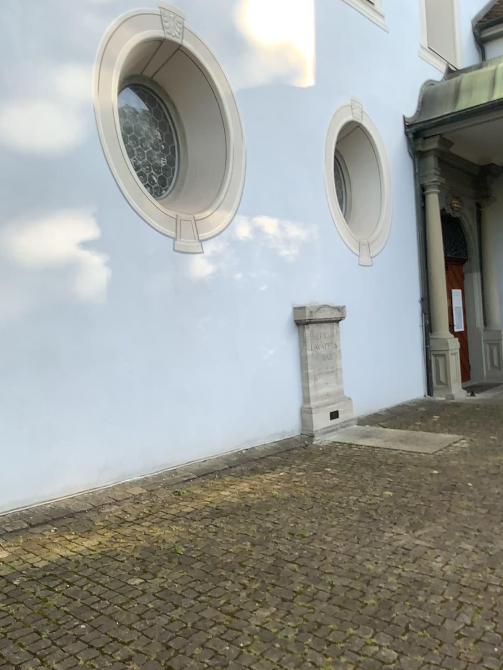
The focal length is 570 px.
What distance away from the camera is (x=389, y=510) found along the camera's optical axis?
395cm

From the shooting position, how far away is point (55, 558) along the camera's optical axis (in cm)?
334

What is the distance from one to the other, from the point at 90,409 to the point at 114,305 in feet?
3.04

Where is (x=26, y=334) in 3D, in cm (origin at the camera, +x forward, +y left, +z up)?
(433, 172, 0)

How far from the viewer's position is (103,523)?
3.89 m

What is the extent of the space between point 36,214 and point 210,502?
260cm

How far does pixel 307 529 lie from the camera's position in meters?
3.67

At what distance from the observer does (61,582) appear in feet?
9.92

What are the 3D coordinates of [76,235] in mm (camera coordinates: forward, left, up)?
(4695, 1445, 824)

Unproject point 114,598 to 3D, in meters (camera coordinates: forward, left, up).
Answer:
(2.82, 0.68, -1.30)

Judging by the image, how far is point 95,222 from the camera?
4845 mm

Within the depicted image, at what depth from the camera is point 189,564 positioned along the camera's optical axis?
3.19 metres

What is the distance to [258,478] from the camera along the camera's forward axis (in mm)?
4936

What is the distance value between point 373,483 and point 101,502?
84.8 inches

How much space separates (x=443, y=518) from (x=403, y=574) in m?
0.92

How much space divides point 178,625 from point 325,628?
646 mm

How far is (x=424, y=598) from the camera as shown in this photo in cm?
269

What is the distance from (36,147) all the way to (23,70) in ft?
1.91
